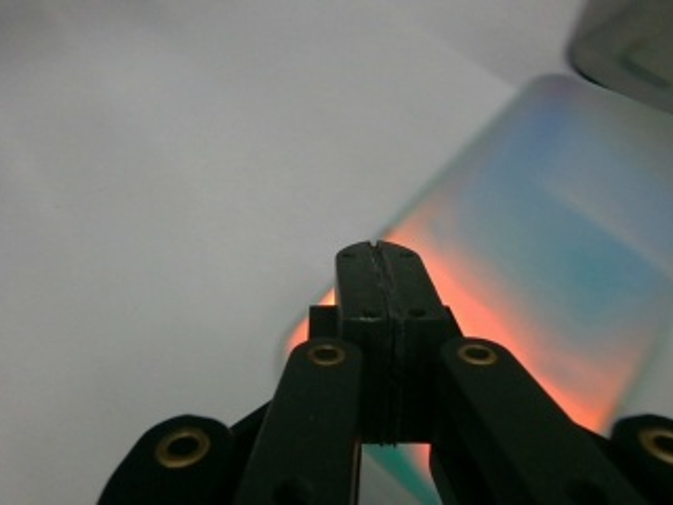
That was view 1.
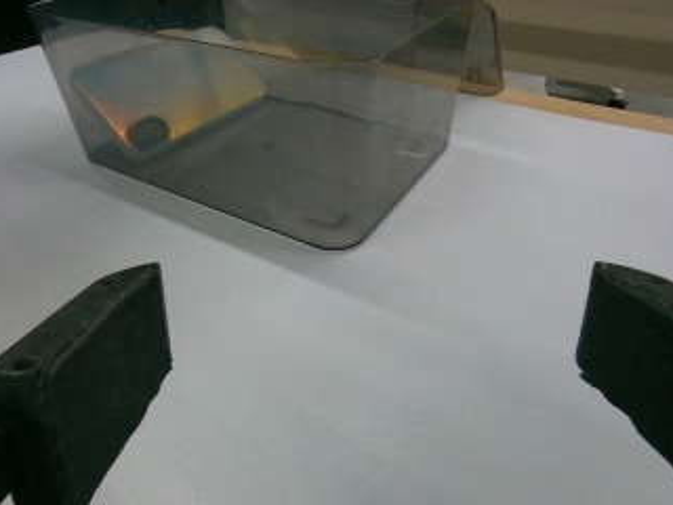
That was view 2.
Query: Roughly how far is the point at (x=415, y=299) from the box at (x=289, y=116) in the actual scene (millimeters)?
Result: 103 mm
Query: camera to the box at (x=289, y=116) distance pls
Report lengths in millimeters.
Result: 205 mm
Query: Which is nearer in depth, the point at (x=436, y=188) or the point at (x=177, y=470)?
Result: the point at (x=177, y=470)
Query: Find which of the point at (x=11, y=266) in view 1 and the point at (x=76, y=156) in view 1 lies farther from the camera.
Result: the point at (x=76, y=156) in view 1
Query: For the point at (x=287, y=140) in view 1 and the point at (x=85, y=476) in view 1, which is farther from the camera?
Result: the point at (x=287, y=140) in view 1
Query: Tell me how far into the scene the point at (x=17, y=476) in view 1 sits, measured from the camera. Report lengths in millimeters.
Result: 115 mm
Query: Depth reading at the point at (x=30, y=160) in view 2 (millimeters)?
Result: 324 mm
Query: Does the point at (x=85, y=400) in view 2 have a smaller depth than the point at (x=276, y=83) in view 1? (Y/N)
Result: Y
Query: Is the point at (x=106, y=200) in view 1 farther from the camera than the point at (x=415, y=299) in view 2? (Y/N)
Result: N
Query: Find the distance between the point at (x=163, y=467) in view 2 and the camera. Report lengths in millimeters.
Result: 156 mm
